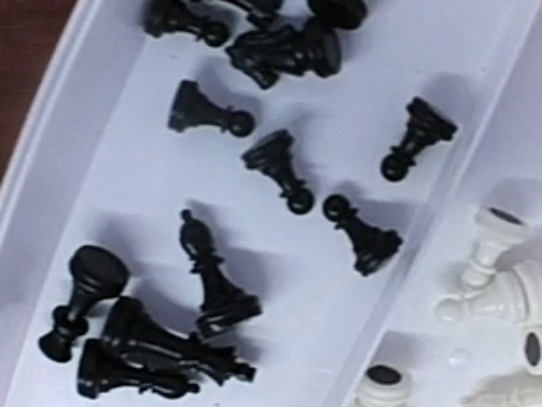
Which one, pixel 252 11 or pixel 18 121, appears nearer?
pixel 252 11

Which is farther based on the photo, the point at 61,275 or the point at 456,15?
the point at 61,275

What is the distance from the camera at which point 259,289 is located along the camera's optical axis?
7.11 inches

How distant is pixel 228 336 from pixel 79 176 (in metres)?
0.067

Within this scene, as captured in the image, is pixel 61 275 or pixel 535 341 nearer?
pixel 535 341

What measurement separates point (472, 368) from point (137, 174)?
0.117 m

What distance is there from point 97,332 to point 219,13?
0.342 ft

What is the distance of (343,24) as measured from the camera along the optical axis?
16.6 cm

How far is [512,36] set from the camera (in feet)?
0.538

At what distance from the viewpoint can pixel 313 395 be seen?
181 millimetres

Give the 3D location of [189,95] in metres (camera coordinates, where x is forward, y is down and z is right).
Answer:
(0.174, -0.031, -0.024)

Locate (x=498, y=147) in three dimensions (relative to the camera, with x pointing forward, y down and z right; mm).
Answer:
(168, -16, 66)

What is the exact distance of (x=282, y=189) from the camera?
17.3cm

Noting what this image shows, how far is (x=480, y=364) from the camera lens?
6.76 inches

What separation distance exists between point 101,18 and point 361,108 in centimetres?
7.7

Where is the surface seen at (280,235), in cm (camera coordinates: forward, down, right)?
(17.9, 0.9, 0.3)

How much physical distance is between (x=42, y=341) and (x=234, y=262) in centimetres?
6.9

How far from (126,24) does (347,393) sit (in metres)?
0.126

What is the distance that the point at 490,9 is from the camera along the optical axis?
165mm

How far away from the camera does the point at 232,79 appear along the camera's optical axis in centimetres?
17.8

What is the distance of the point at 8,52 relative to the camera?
0.639ft
